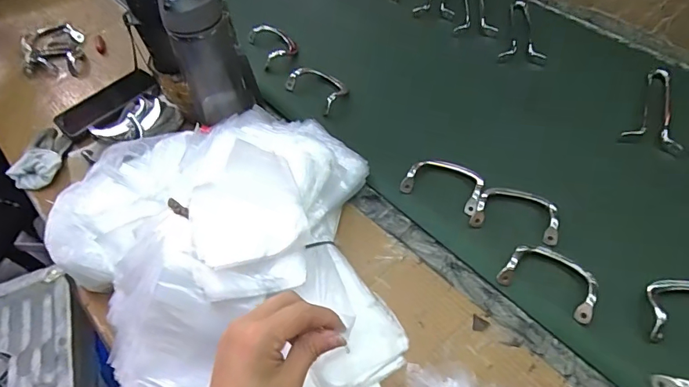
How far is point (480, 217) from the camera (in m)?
0.536
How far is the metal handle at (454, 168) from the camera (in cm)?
57.5
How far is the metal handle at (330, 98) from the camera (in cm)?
70.2
